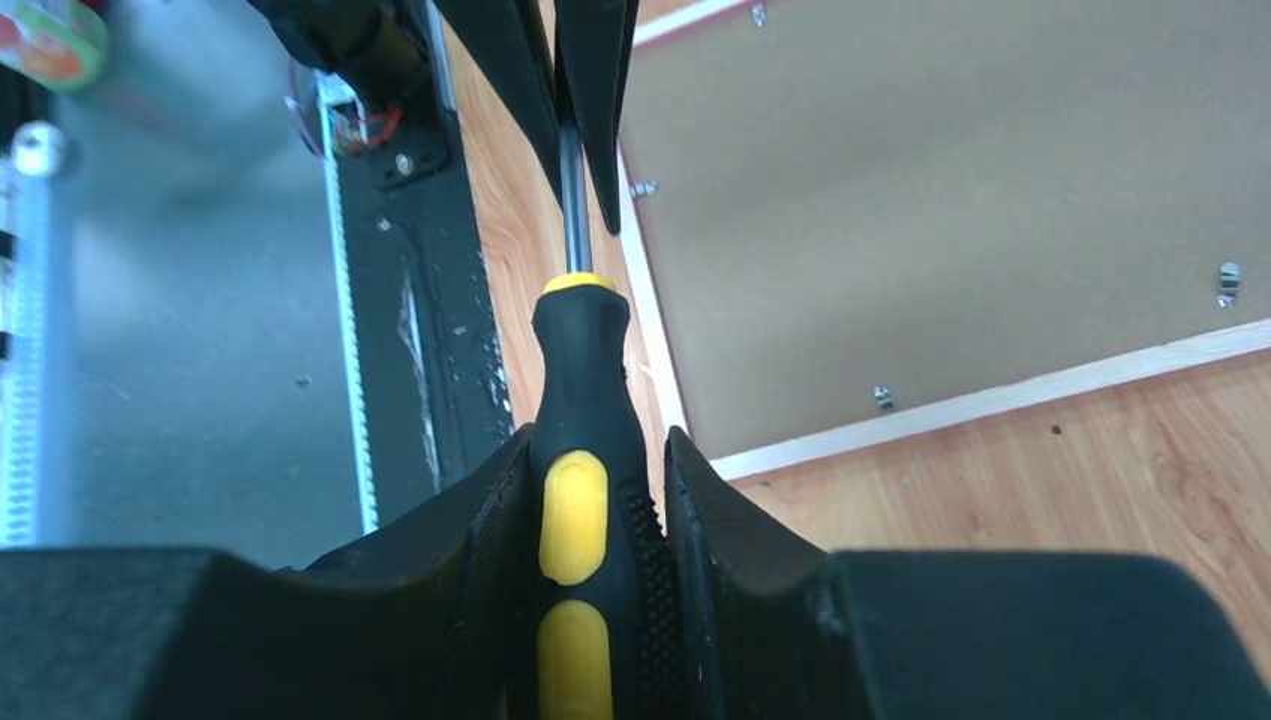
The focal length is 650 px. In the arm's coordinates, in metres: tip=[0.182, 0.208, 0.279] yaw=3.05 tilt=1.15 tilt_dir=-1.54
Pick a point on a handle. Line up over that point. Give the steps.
Handle: at (577, 450)
Spot straight below the gripper: (603, 440)
Gap right in the image: about 0.006 m (as if seen from straight overhead; perspective puts the point's pixel left of the landing spot)
Gap up in the image: about -0.007 m
Image right, in the arm's axes = (cos(yaw), sin(yaw)) = (cos(3.05), sin(3.05)) = (-0.996, 0.091)
Image up, in the arm's axes = (-sin(yaw), cos(yaw)) = (-0.091, -0.996)
Move = gap right * image right + gap up * image up = 0.006 * (-0.996, 0.091) + (-0.007) * (-0.091, -0.996) = (-0.005, 0.008) m
Goal = tip + move = (0.182, 0.208) + (-0.005, 0.008) = (0.177, 0.216) m
Length of the move = sqrt((-0.005)^2 + 0.008^2) = 0.009 m
Lined up already (within 0.02 m)? 0.009 < 0.02, so yes
